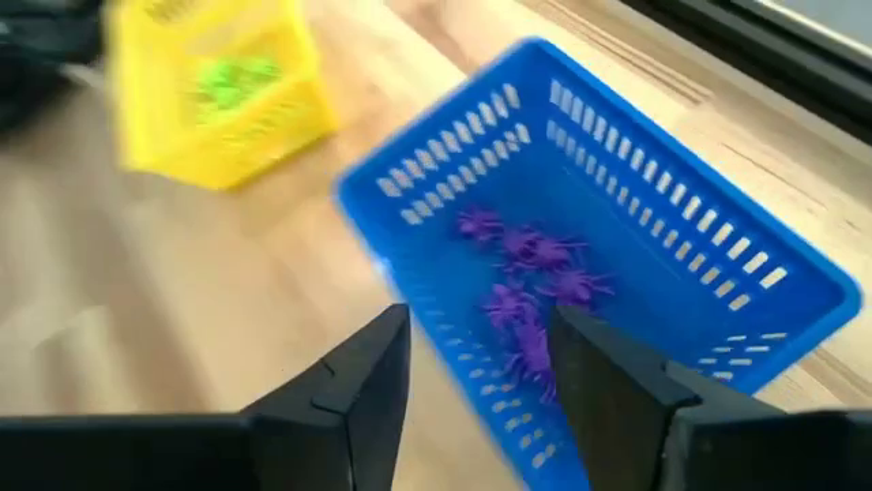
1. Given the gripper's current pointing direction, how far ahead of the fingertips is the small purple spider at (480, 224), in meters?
0.122 m
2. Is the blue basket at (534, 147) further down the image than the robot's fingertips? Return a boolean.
false
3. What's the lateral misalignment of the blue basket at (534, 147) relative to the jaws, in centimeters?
right: 3.6 cm
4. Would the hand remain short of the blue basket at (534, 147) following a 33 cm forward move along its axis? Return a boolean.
false
